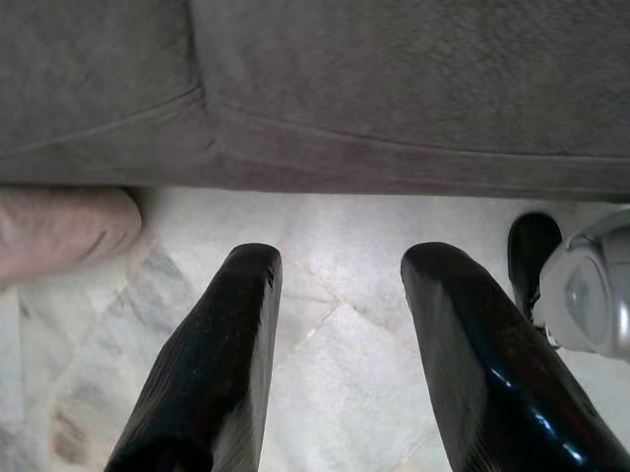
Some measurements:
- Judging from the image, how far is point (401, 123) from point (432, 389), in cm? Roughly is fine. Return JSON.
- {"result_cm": 13}
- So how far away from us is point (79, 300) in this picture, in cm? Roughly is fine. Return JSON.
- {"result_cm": 78}
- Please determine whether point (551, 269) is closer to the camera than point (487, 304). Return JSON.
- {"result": false}
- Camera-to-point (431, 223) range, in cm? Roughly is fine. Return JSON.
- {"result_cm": 58}
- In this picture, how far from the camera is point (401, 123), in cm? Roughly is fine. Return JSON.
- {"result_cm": 19}
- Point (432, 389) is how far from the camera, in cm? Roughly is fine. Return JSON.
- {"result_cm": 9}
